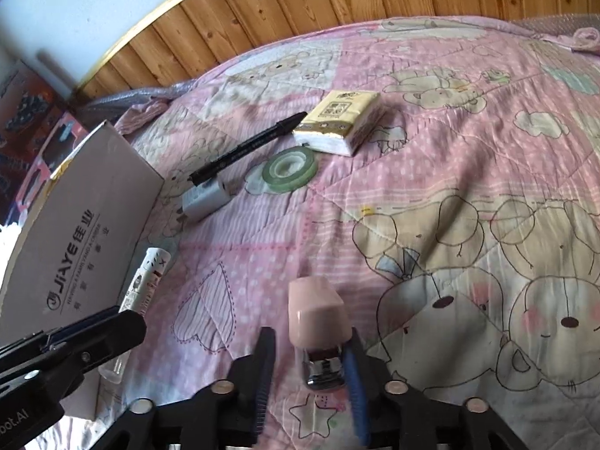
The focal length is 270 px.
(1) Would the box at [70, 257] mostly fit inside a crop of the image's right half?
[A] yes
[B] no
Solution: B
(2) Compared with the left side of the image, does the right side show less or more of the box at [70, 257]?
[A] less
[B] more
Solution: A
